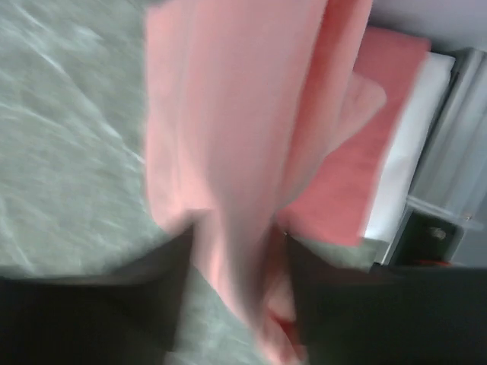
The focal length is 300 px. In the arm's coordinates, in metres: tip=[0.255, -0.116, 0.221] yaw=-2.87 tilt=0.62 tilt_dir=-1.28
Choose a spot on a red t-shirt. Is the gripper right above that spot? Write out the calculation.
Red t-shirt: at (358, 175)
Going straight down, the gripper lands at: (238, 217)
Offset right in the picture ≈ 0.113 m
Offset up in the picture ≈ -0.016 m, after correcting for the viewing angle (in raw pixels, the point is above the landing spot)
Picture right, in the arm's axes = (cos(yaw), sin(yaw)) = (cos(-2.87), sin(-2.87)) = (-0.963, -0.268)
Picture up, in the arm's axes = (-sin(yaw), cos(yaw)) = (0.268, -0.963)
Move = offset right × picture right + offset up × picture up = 0.113 × (-0.963, -0.268) + (-0.016) × (0.268, -0.963) = (-0.113, -0.015) m
New position = tip + move = (0.255, -0.116) + (-0.113, -0.015) = (0.142, -0.131) m
Length of the move = √((-0.113)² + (-0.015)²) = 0.114 m
Lined up (within 0.02 m)? 0.114 ≥ 0.02, so no
